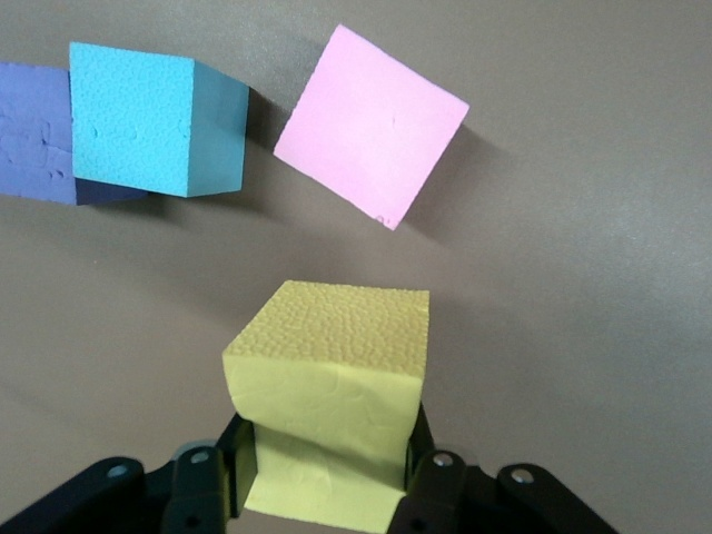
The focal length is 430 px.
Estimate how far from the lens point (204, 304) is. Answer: 10.9 inches
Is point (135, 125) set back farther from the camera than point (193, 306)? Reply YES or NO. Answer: NO
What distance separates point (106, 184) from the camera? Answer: 8.8 inches
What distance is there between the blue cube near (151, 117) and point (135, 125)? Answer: 0.4 inches
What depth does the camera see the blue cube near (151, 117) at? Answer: 7.5 inches
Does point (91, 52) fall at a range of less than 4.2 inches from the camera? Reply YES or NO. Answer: NO
